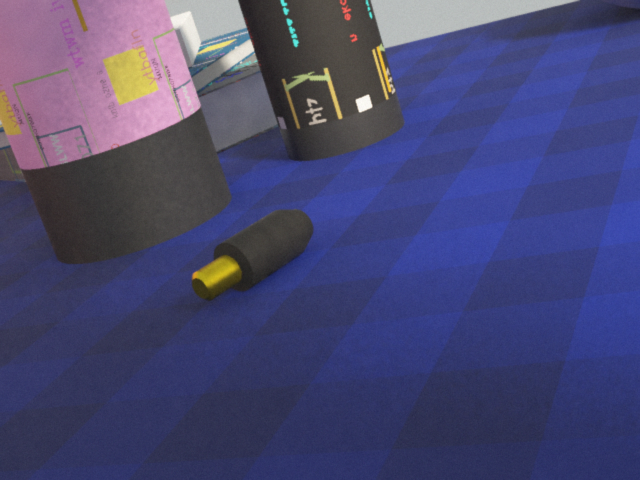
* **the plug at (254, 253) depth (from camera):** 29 cm
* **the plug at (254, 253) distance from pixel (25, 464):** 9 cm
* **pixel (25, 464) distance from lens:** 23 cm
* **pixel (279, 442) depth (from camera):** 21 cm
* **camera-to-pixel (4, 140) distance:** 54 cm
